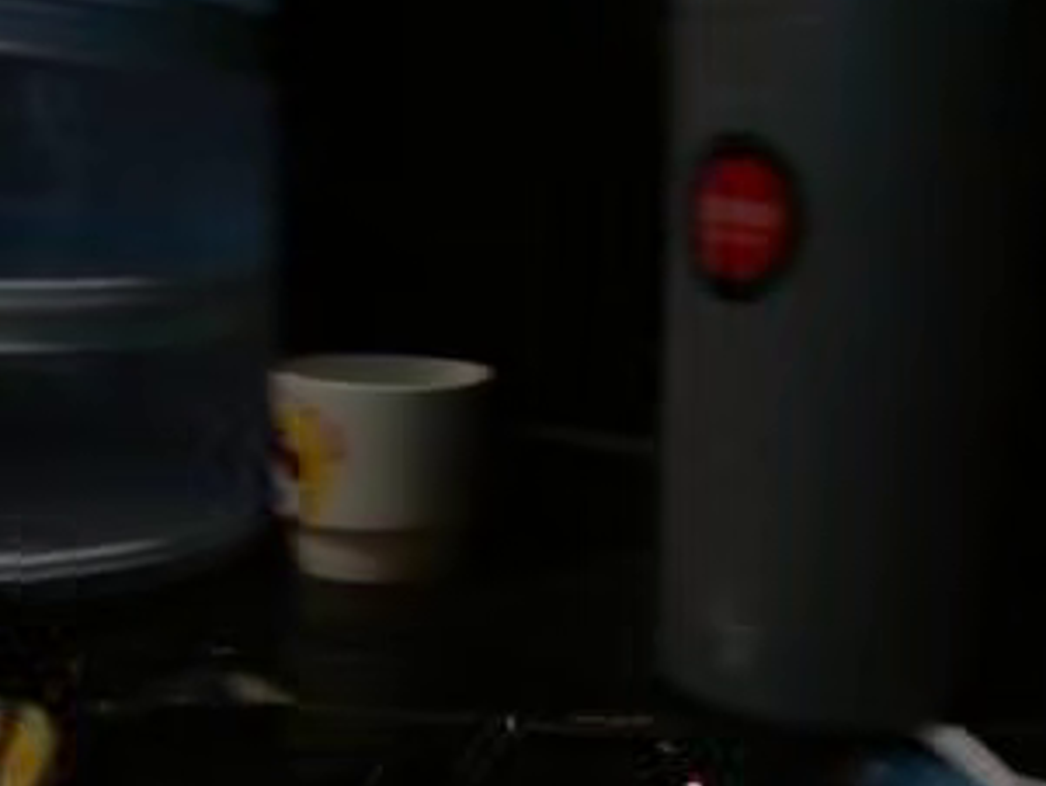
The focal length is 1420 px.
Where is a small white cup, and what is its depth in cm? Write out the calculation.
Pixel: (377, 432)
Edges: (276, 469), (474, 469)
Span in pixels = 474 - 276 = 198 px
Real span ≈ 7.7 cm
Distance = focal length * real span / span in pixels = 1420 * 7.7 / 198 = 55.2 cm
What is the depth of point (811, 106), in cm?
39.9
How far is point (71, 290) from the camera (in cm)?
49.9
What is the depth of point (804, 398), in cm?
42.1
